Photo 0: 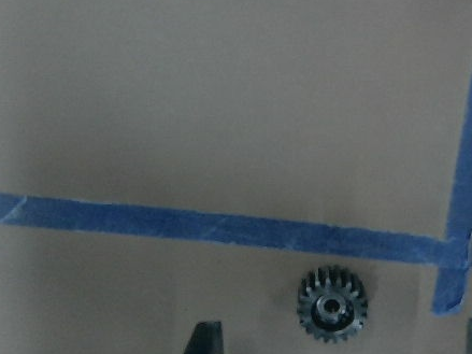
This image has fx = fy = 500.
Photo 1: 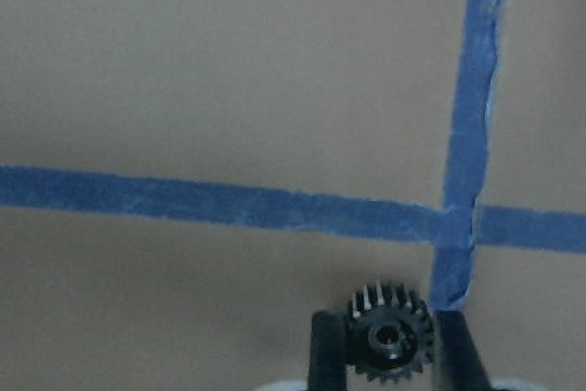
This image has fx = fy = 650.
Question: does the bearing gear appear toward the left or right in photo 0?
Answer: Right

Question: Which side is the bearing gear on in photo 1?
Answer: Right

